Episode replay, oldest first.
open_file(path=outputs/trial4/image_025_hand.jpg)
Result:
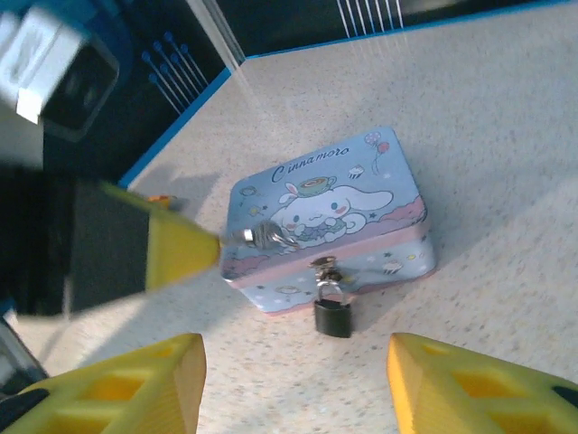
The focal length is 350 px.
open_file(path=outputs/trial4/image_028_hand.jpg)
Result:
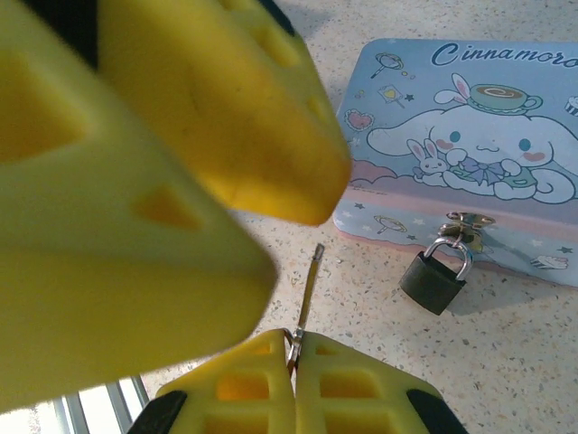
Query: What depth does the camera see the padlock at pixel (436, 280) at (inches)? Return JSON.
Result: {"answer_in": 8.3}
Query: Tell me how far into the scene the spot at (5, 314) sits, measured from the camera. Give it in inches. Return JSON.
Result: {"answer_in": 1.0}
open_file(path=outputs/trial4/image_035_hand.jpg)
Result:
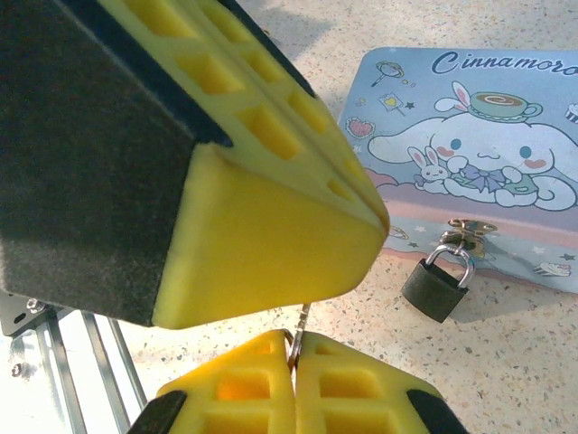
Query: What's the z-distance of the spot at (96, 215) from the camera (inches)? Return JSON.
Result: {"answer_in": 1.9}
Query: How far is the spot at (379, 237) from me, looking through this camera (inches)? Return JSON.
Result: {"answer_in": 2.4}
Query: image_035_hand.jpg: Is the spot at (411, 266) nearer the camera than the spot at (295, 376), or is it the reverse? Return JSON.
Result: {"answer": "spot at (295, 376)"}
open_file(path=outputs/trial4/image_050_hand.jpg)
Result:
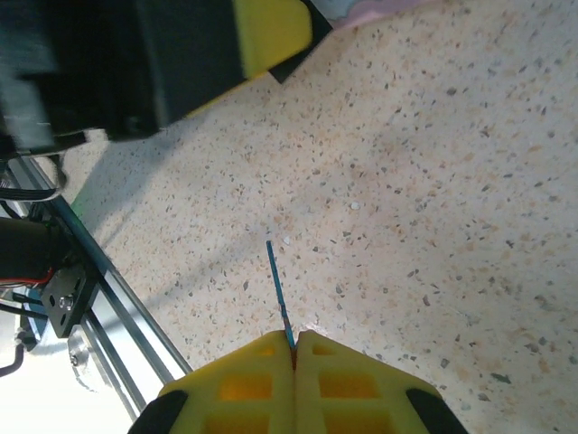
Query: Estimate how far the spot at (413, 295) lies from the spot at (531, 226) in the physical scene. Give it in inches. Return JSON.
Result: {"answer_in": 1.9}
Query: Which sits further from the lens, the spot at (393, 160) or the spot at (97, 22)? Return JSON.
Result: {"answer": "spot at (393, 160)"}
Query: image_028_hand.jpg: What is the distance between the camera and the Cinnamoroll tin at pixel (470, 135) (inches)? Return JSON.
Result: {"answer_in": 7.7}
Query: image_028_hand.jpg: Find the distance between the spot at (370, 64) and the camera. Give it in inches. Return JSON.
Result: {"answer_in": 9.4}
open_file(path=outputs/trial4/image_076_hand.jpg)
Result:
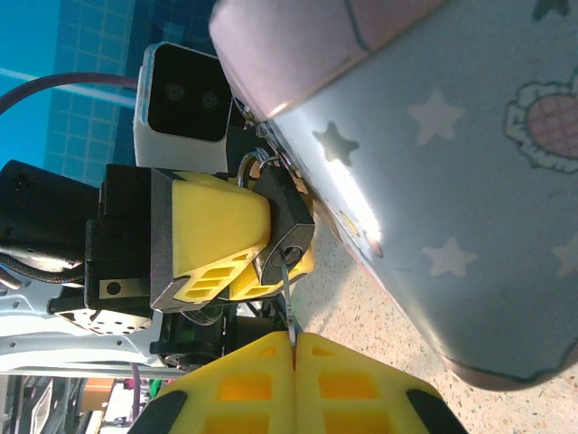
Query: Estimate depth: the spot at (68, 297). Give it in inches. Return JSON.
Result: {"answer_in": 10.7}
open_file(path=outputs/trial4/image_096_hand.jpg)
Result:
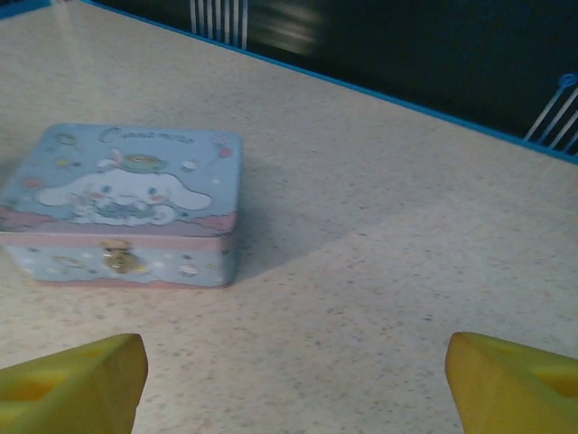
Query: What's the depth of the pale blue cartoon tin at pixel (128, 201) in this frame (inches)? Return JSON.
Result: {"answer_in": 10.4}
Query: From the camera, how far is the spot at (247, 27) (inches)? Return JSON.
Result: {"answer_in": 24.6}
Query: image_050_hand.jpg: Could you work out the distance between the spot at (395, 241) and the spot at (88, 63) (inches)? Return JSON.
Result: {"answer_in": 5.1}
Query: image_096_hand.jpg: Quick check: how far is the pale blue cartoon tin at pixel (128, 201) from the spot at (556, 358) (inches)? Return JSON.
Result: {"answer_in": 10.4}
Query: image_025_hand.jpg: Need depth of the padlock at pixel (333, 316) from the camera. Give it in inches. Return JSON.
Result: {"answer_in": 11.4}
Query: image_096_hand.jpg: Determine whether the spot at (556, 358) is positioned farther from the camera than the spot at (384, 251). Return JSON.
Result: {"answer": false}
